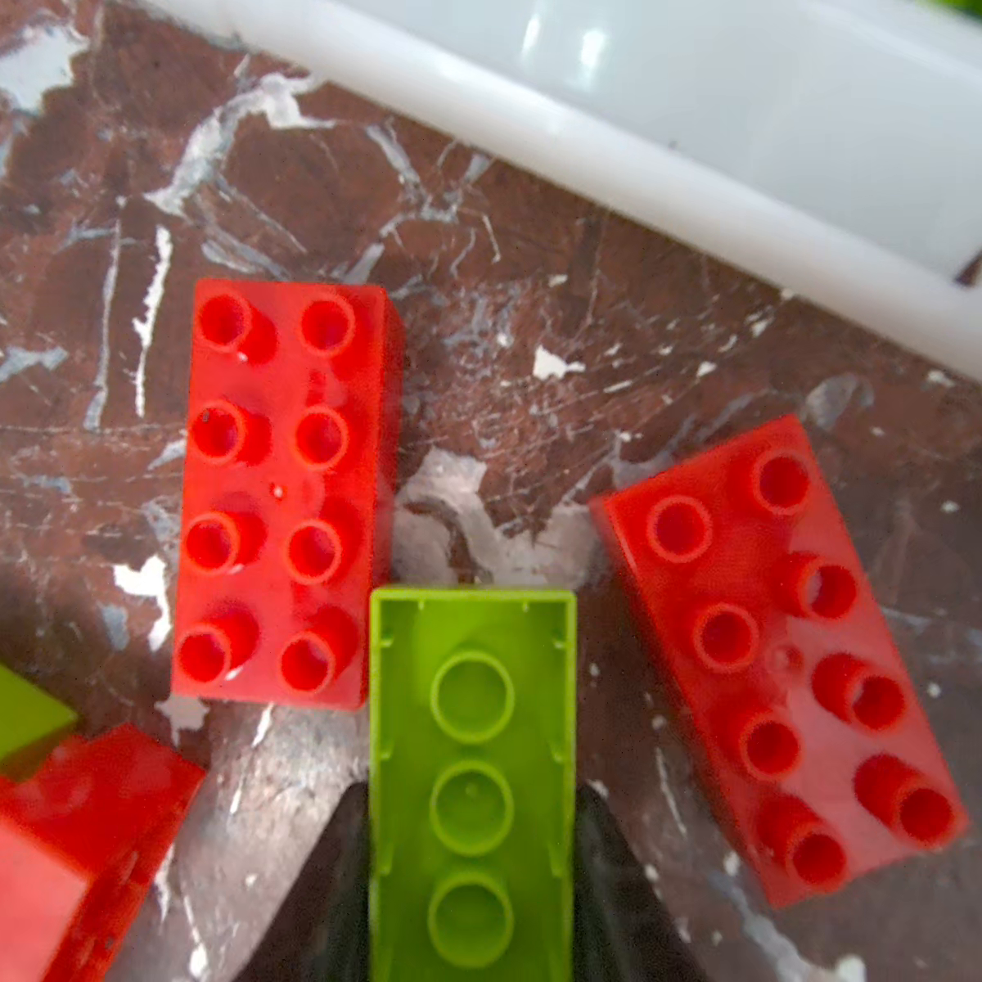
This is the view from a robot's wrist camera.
Would a coin placed midway between the green lego at (470, 652) and the red lego at (776, 656) be on the right of the red lego at (776, 656) in the photo?
=> no
Splitting the image with a vertical line between the green lego at (470, 652) and the red lego at (776, 656), is the green lego at (470, 652) in the left or right part?
=> left
